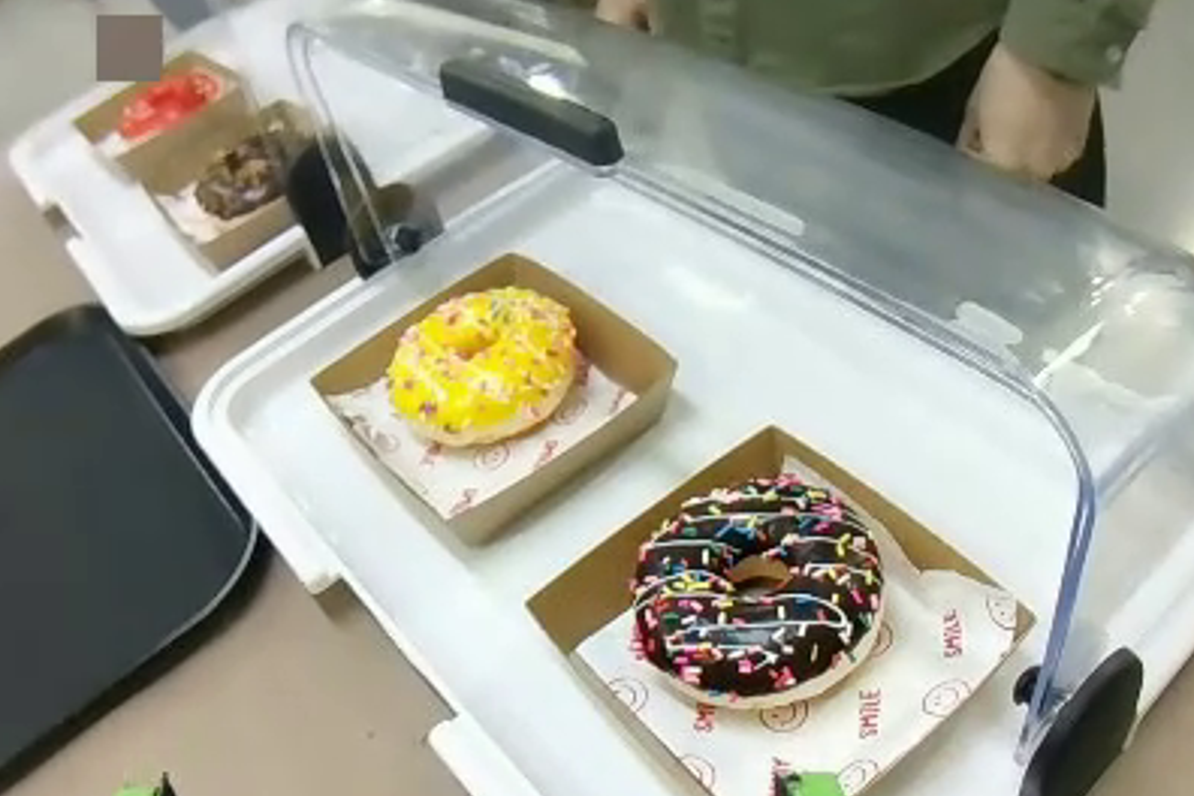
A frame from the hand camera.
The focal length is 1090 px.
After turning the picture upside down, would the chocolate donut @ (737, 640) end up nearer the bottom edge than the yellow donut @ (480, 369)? No
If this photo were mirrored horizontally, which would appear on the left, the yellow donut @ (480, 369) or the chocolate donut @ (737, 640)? The chocolate donut
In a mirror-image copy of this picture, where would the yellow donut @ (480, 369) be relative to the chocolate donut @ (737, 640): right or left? Right
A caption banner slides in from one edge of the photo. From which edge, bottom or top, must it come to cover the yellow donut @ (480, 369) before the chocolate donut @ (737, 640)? Top
